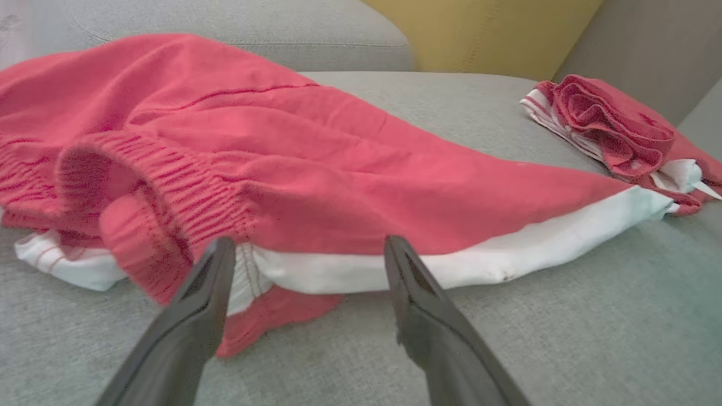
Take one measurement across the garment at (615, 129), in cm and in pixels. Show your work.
Actual size ≈ 16.2 cm
Edge pixels: (544, 81), (714, 197)
Apparent size = √((714 − 544)² + (197 − 81)²) = 206 px
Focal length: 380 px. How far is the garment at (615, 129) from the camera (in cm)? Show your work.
Depth = focal length × actual size / apparent size = 380 × 16.2 / 206 = 29.9 cm
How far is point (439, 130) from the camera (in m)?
0.285
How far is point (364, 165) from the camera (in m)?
0.173
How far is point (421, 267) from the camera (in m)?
0.092
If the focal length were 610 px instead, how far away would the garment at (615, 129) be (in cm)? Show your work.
Depth = focal length × actual size / apparent size = 610 × 16.2 / 206 = 48.0 cm
